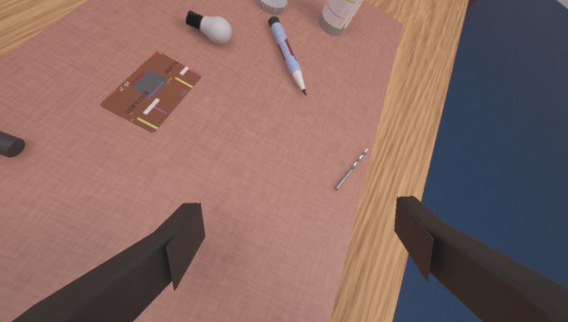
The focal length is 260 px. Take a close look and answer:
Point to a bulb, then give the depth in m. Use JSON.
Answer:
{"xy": [211, 26], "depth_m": 0.293}

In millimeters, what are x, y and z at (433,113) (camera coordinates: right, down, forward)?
(238, -76, 394)

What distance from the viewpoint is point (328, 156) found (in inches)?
12.06

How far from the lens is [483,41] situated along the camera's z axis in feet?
6.60

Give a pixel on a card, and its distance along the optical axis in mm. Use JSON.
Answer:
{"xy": [152, 91], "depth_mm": 271}

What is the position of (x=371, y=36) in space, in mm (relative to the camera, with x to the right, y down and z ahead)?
(149, -211, 419)

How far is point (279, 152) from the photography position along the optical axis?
0.29 metres

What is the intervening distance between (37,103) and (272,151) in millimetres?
210

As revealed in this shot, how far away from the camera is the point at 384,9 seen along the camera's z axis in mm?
461

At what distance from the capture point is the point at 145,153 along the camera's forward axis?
0.25m

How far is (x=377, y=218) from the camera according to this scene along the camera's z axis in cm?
29.6

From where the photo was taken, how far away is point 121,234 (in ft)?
0.73

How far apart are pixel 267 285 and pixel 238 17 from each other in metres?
0.32

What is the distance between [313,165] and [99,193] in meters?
0.20

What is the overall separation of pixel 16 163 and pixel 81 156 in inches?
1.59

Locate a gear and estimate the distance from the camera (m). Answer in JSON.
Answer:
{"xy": [271, 0], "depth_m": 0.358}

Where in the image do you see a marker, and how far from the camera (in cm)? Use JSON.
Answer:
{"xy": [287, 51], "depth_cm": 32.8}

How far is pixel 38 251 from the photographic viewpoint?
20.4 centimetres

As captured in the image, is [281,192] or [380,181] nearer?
[281,192]

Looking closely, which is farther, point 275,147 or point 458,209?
point 458,209

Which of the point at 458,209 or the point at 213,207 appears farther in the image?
the point at 458,209
